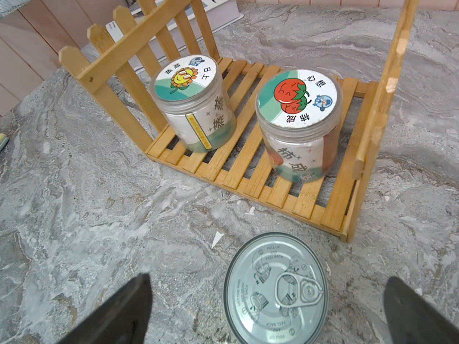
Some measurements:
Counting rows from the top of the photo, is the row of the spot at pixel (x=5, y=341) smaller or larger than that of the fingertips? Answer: larger
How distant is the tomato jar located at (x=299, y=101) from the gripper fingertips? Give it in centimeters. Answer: 17.1 centimetres
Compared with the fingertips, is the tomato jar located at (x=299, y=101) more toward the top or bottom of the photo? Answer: top
